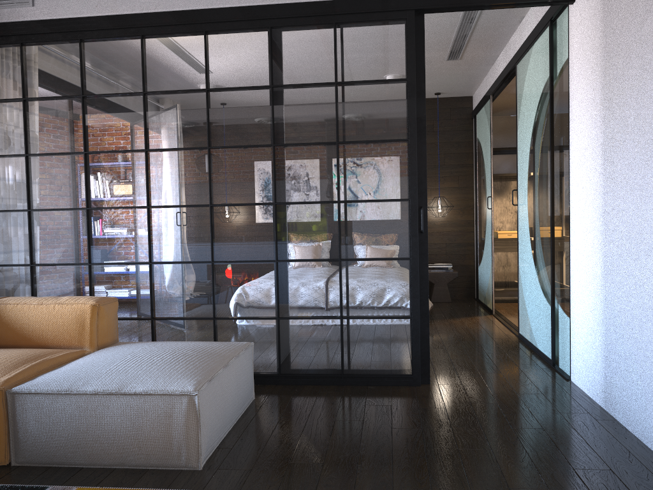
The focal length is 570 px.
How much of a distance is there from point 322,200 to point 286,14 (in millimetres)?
1198

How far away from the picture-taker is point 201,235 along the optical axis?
3.74 metres

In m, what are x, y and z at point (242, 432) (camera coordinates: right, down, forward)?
(-0.43, 0.93, 2.87)

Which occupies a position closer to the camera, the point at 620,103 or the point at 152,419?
the point at 152,419

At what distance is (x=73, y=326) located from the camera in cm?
325

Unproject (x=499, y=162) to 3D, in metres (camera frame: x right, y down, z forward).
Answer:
(2.33, -1.16, 7.60)

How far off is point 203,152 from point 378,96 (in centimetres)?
119

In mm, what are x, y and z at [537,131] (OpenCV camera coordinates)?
(1609, -889, 4304)

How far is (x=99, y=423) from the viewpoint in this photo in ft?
8.02

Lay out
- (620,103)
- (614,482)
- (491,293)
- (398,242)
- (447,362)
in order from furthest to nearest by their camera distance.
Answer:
(491,293) > (447,362) > (398,242) > (620,103) > (614,482)

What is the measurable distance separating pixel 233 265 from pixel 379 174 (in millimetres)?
1120

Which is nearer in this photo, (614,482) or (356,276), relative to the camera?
(614,482)

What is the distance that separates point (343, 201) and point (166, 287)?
4.31 feet

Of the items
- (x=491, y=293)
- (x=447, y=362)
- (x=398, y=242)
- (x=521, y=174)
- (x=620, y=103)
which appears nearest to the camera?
(x=620, y=103)

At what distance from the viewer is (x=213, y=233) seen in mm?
3730

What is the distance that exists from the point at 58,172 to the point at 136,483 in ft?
7.71

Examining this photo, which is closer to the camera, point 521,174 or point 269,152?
point 269,152

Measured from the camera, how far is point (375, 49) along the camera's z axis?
356 centimetres

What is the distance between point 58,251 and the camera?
152 inches

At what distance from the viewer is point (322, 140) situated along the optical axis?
3.62 metres

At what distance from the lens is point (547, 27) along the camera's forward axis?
399cm

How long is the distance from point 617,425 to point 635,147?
4.52 ft

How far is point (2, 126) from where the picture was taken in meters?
3.86
